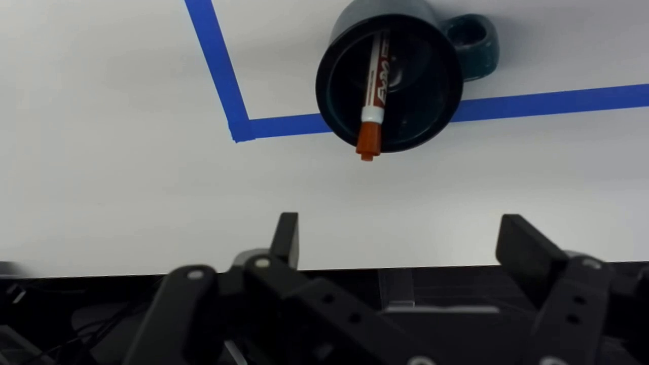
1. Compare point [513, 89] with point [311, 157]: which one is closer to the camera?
point [513, 89]
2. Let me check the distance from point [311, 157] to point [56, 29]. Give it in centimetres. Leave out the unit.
27
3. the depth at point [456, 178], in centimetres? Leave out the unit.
43
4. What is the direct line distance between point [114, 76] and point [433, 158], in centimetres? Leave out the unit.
34
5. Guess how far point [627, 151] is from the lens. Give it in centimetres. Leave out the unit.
39
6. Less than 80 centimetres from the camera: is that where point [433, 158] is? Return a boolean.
True
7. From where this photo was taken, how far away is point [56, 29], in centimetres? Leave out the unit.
35
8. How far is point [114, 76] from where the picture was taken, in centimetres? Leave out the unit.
38
